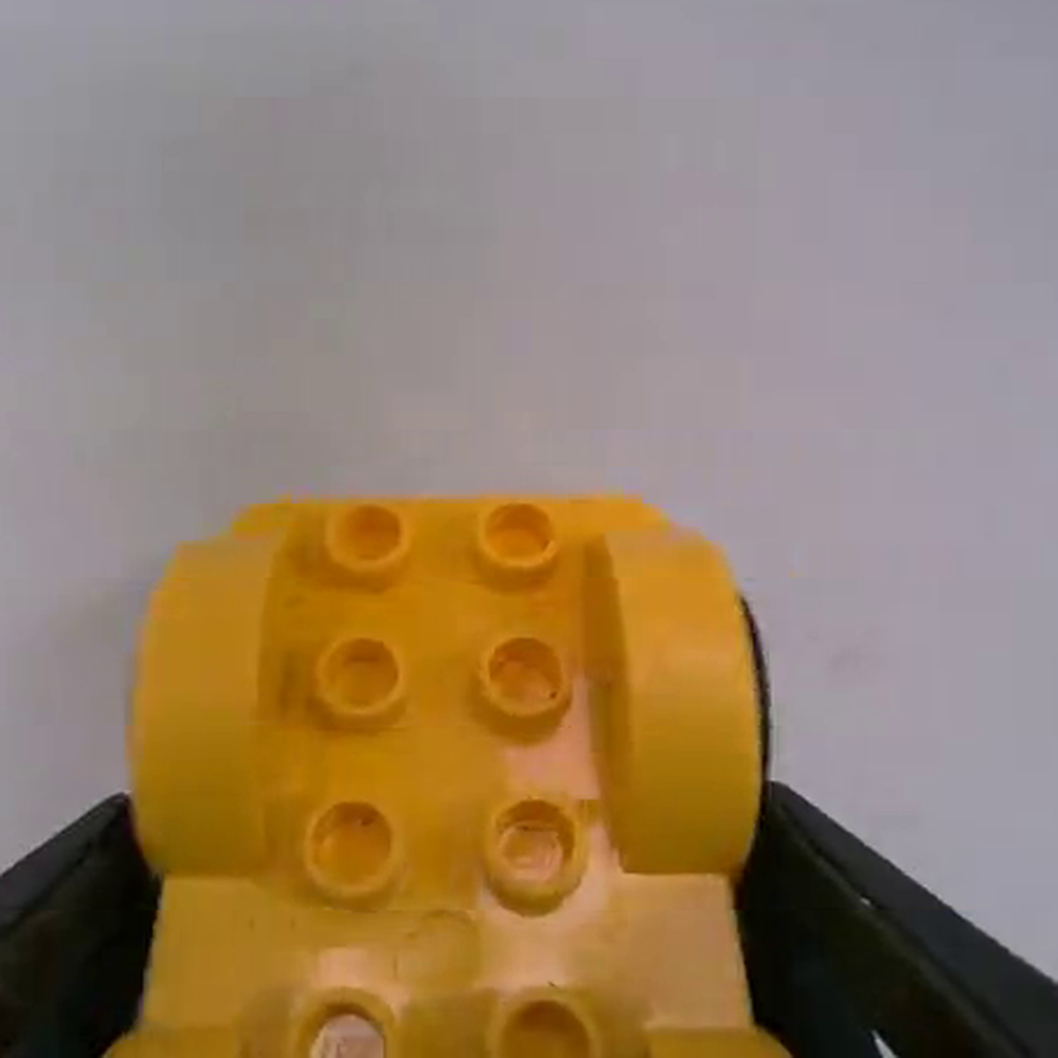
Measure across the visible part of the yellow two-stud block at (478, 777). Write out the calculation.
True size ~ 5.5 cm
Endpoints: (135, 777), (758, 777)
Size in the image = 758 - 135 = 623 px
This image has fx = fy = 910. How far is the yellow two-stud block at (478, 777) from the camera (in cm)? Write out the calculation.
Depth = focal length * true size / size in the image = 910 * 5.5 / 623 = 8.0 cm
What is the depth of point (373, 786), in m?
0.08
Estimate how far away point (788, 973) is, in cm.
8.3
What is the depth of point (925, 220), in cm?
16.3
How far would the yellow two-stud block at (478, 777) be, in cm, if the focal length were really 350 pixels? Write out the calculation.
Depth = focal length * true size / size in the image = 350 * 5.5 / 623 = 3.1 cm
